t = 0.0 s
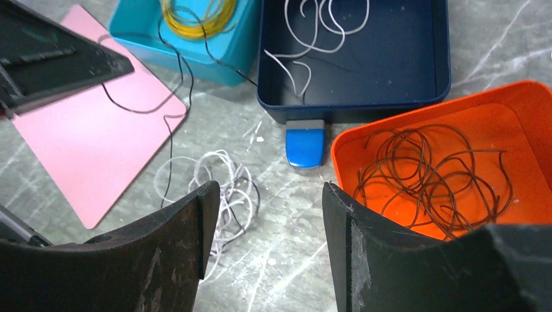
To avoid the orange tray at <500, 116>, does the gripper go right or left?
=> left
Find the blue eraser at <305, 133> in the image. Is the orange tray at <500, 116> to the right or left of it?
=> right
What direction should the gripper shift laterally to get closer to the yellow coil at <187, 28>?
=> left
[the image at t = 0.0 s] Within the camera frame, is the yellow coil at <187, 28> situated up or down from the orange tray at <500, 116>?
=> up
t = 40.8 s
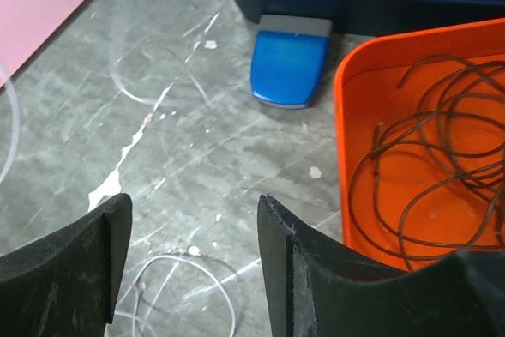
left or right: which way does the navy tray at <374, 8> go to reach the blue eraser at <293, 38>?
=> left
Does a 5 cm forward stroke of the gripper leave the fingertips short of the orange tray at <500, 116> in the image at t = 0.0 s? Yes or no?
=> yes
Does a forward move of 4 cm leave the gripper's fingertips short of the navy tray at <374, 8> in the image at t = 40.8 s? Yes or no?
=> yes
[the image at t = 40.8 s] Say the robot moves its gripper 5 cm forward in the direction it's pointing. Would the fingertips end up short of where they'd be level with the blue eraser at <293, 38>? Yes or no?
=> yes
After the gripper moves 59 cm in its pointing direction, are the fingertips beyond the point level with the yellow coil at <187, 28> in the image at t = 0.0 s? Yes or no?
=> yes
